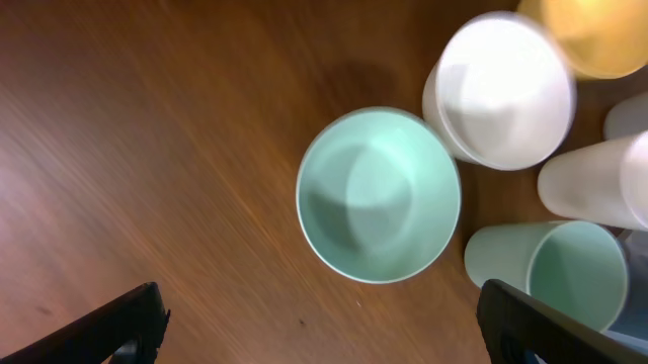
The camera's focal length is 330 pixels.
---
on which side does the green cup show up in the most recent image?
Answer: right
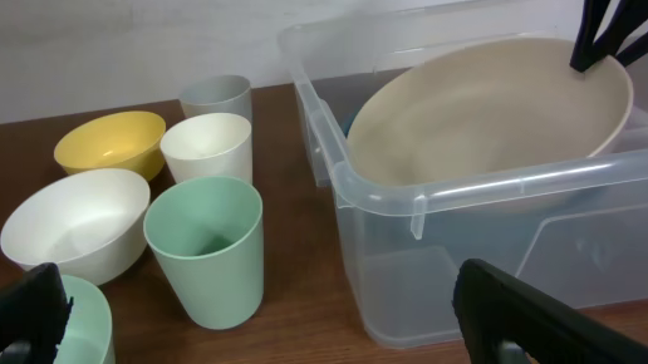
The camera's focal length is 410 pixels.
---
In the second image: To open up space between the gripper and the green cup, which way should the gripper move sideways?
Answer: right
